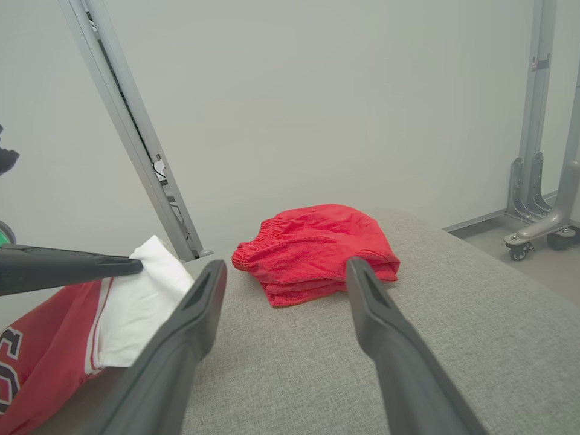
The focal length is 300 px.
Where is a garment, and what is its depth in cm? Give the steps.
Pixel: (308, 240)
Endpoints: (240, 269), (383, 235)
Span in the image = √((383 − 240)² + (269 − 235)²) = 147 px
True span ≈ 15.5 cm
Distance from the camera = focal length × true span ÷ span in the image = 300 × 15.5 ÷ 147 = 31.6 cm
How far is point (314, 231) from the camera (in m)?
0.372
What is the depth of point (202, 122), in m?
0.675
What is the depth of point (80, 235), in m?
0.700
